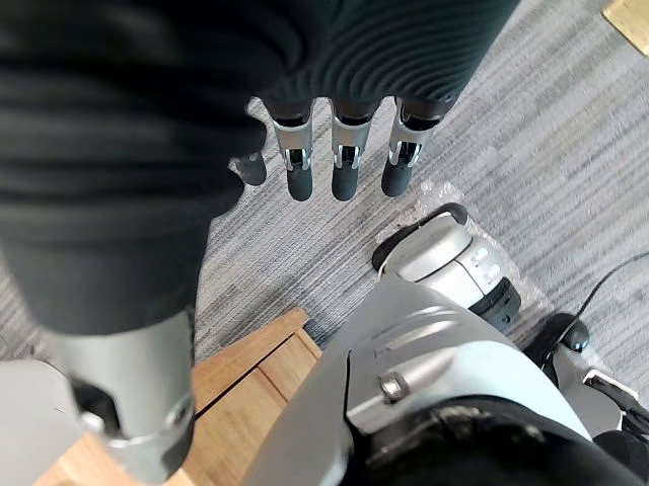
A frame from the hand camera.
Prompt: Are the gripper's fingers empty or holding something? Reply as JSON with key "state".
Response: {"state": "empty"}

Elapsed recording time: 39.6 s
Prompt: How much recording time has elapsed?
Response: The elapsed recording time is 39.6 s.

Prompt: What distance separates the point at column 254, row 369 from the camera? [inches]
Response: Roughly 14.1 in.

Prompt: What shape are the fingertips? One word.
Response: Rounded

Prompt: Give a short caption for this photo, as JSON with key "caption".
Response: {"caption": "A robot's wrist camera view of dark mechanical fingers above a grey carpet"}

